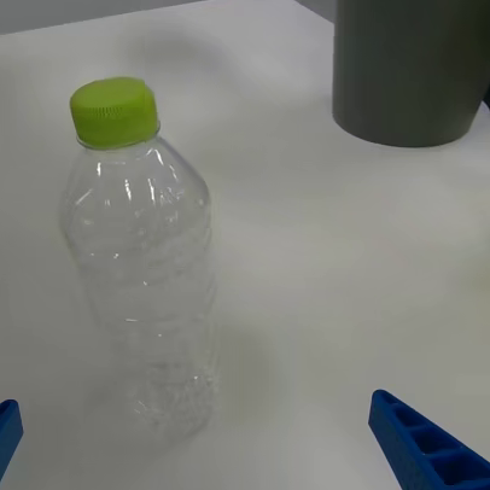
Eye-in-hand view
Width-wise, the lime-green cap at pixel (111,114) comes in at 1.2 in.
